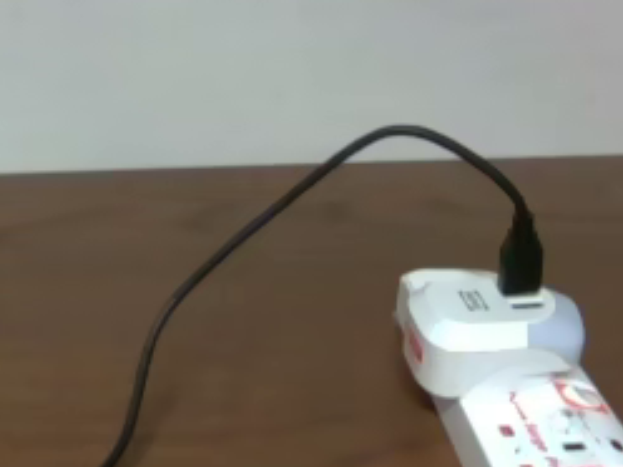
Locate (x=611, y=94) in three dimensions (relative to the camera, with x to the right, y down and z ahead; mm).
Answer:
(215, -100, 643)

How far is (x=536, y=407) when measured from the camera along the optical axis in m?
0.344

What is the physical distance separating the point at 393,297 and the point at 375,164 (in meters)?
0.189

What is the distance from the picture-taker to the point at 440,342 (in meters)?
0.339

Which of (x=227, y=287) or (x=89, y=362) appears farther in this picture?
(x=227, y=287)

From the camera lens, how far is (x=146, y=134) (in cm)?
59.6

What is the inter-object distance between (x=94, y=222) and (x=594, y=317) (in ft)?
1.001

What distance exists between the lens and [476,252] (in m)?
0.505

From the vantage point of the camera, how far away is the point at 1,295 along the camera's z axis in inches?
17.52

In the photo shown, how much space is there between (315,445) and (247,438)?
1.16 inches

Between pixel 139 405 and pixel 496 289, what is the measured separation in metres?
0.165

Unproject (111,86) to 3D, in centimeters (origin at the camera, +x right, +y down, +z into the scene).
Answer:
(-14.4, -10.5, 57.7)

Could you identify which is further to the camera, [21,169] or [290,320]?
[21,169]

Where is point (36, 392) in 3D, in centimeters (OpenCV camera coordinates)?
(-13.0, 7.5, 36.8)

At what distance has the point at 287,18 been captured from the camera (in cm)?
57.6

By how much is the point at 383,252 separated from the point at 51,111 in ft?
0.857

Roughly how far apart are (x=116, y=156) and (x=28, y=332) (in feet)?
0.713

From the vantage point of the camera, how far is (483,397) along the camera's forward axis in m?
0.349

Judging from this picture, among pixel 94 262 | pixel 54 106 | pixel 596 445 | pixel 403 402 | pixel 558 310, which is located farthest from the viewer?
pixel 54 106

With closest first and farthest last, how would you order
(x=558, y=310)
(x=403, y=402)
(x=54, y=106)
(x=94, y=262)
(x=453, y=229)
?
(x=558, y=310)
(x=403, y=402)
(x=94, y=262)
(x=453, y=229)
(x=54, y=106)

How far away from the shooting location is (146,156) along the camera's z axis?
60.5cm

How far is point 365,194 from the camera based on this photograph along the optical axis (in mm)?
575

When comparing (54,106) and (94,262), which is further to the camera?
(54,106)
